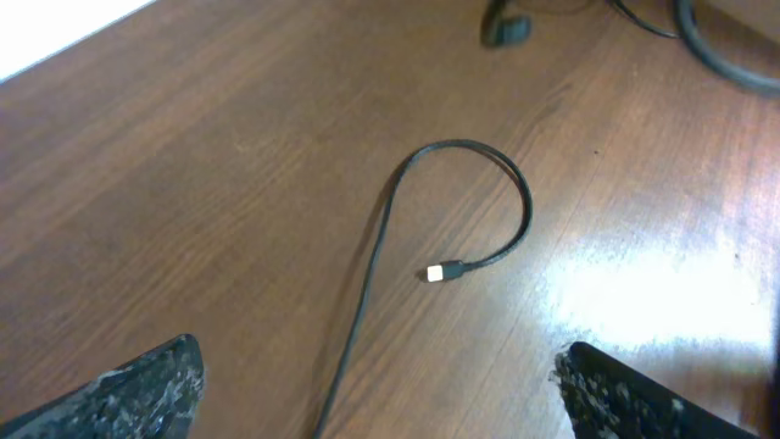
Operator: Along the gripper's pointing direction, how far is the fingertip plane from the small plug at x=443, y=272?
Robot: 22.0 centimetres
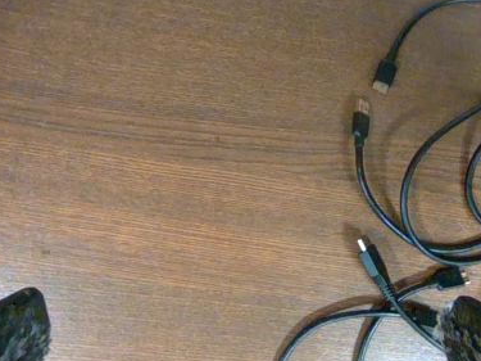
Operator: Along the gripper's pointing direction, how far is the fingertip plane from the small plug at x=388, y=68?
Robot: 28.3 centimetres
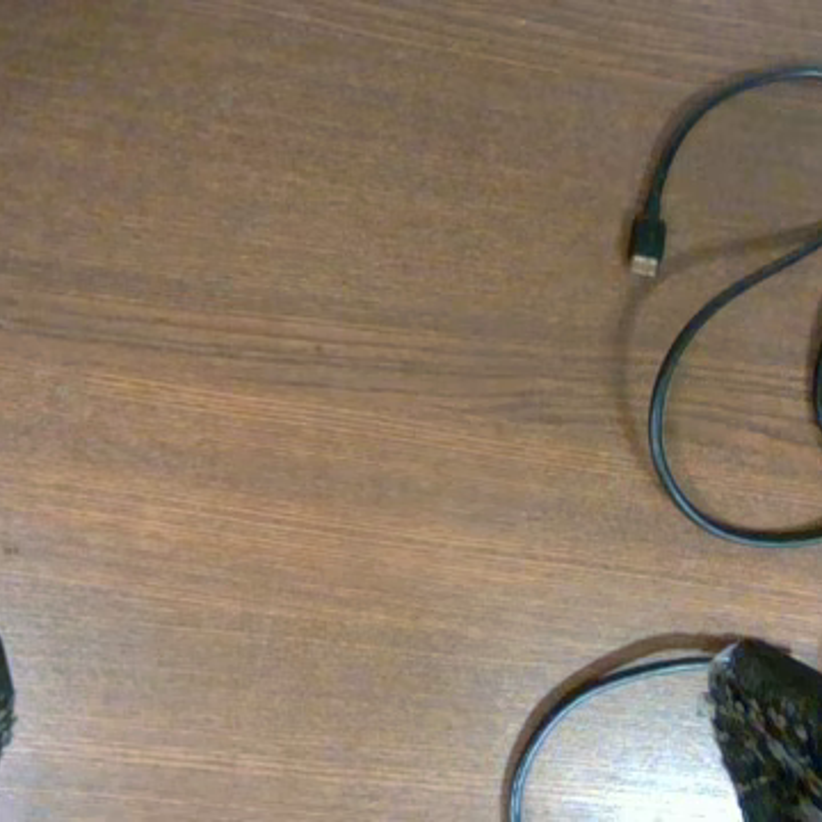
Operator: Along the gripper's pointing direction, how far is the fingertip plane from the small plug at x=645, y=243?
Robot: 27.7 centimetres
